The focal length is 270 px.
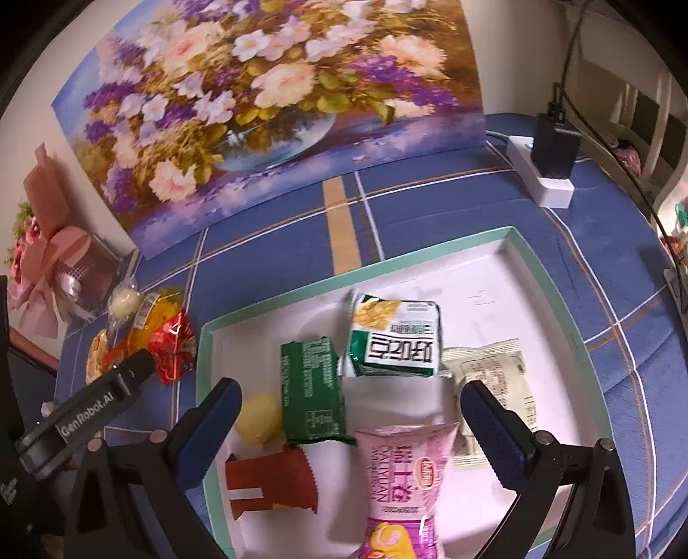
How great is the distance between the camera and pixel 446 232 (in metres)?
0.236

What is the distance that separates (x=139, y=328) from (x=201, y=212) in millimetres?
195

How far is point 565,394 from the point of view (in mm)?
139

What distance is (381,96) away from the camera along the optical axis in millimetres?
244

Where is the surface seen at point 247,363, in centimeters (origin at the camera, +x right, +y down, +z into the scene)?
(-9.0, 5.5, 22.1)

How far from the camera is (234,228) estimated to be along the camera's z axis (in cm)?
33.3

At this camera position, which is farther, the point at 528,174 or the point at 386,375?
the point at 528,174

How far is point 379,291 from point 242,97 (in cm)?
27.9

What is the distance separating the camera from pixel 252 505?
0.452 ft

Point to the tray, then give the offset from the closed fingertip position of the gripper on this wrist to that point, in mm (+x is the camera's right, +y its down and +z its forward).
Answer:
(555, 293), offset (152, -43, 23)

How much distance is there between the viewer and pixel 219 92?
0.701 ft

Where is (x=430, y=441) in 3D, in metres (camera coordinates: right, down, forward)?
(0.046, 0.079, 0.130)

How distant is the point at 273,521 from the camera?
5.84 inches

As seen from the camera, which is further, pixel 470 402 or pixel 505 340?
pixel 505 340

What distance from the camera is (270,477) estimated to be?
0.479ft

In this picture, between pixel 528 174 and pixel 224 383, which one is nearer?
pixel 224 383

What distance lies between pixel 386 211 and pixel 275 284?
0.140 metres

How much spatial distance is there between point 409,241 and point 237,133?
0.821 feet
